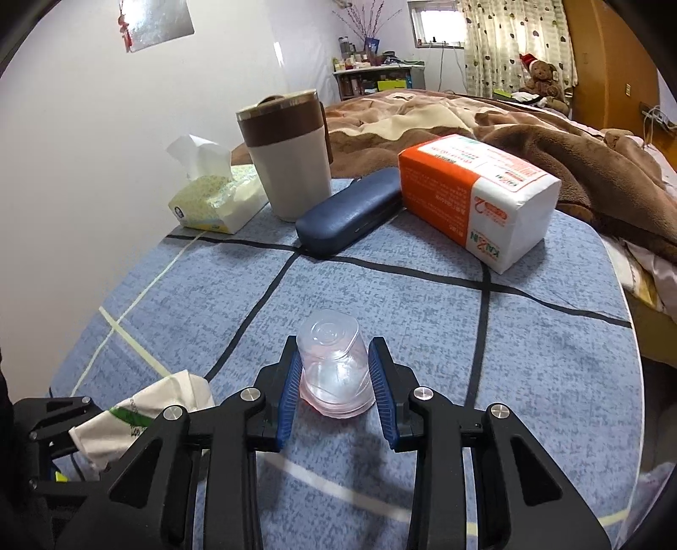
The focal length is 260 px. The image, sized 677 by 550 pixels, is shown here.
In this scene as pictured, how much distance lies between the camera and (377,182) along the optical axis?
0.254 m

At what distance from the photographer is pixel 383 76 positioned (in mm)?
1711

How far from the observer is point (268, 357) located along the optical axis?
0.164 meters

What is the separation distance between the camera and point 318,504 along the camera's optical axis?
94mm

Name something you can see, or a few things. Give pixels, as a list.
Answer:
- clear plastic cup (334, 372)

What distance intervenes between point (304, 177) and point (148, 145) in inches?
44.16

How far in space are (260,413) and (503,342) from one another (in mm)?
144

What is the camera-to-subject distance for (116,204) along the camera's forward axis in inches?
31.68

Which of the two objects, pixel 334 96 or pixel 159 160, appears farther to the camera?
pixel 334 96

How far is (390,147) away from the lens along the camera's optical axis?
0.505m

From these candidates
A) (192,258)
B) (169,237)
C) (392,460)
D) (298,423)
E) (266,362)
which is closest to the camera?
(392,460)

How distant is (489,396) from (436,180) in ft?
0.528

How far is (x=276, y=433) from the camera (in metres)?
0.065

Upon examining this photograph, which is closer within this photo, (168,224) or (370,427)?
(370,427)

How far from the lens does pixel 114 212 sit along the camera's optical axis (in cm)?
80.6

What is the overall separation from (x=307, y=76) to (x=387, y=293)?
2061 millimetres

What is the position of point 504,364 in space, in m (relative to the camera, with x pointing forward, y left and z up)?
(0.125, -0.103, -0.049)

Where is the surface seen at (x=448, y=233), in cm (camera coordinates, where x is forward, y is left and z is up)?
(20.6, -10.0, 4.1)
